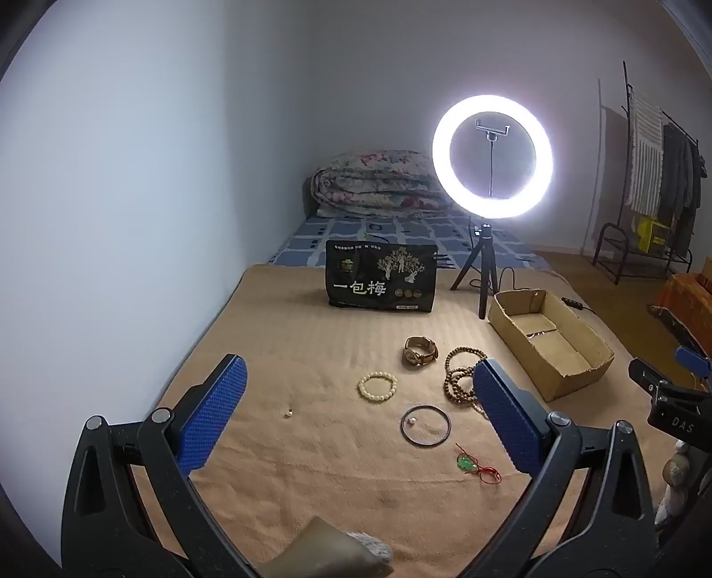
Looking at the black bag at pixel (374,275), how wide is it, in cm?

around 14.3 cm

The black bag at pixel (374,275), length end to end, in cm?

around 23.6 cm

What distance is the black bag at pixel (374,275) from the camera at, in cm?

around 58.3 cm

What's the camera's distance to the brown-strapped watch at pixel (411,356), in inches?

around 17.8 in

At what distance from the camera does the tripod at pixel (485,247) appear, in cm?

around 55.9 cm

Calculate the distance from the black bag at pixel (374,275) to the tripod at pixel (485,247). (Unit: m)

around 0.257 m

